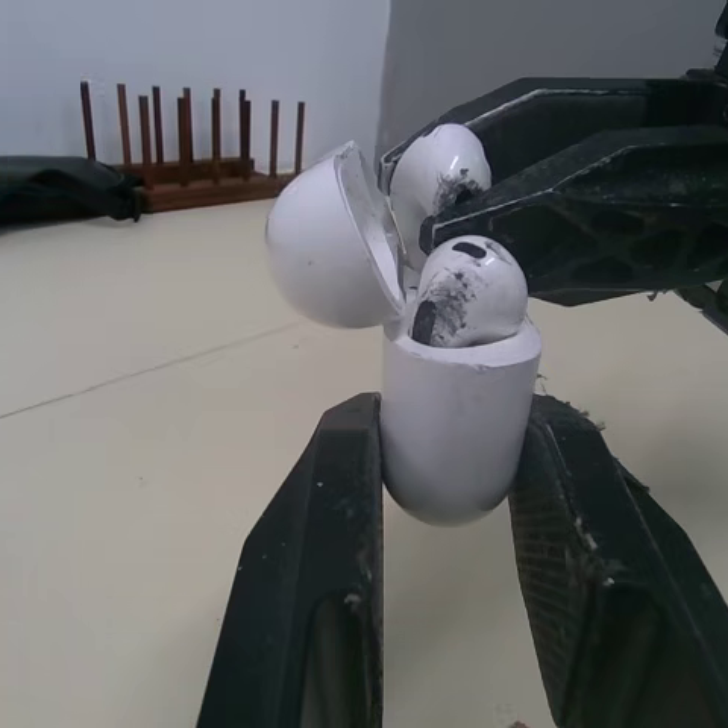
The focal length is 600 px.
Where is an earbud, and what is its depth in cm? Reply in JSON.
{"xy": [472, 302], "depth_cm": 7.2}
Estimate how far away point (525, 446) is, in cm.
7.8
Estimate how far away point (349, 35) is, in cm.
82.6
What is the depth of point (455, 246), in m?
0.07
